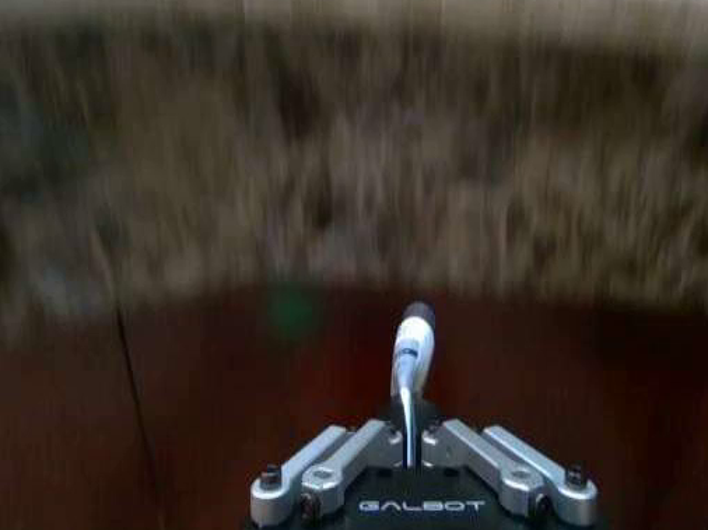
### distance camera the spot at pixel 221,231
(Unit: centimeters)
Looks like 41.0cm.

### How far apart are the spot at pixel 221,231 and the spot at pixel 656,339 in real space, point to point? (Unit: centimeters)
That's roughly 44.1cm.

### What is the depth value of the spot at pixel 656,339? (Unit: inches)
Depth: 17.7in.

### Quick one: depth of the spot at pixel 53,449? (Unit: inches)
It's 23.2in away.

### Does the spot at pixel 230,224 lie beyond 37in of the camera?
no

